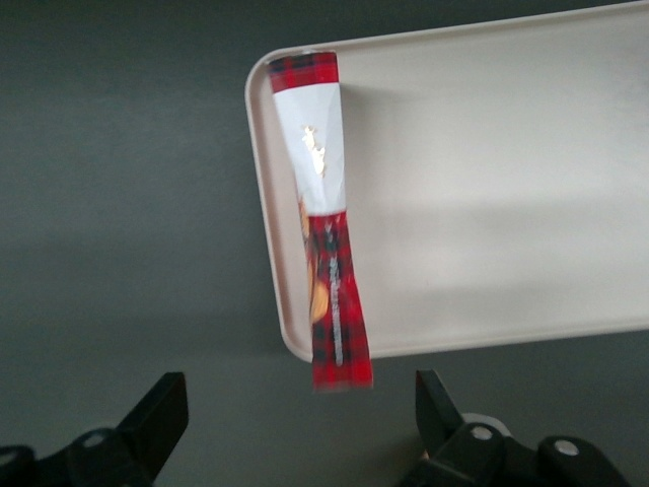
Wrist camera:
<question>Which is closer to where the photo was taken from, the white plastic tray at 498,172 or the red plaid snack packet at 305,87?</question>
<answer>The red plaid snack packet</answer>
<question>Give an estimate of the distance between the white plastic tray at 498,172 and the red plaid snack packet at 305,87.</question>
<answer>190 millimeters</answer>
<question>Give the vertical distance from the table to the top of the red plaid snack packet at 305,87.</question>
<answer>105 millimeters</answer>
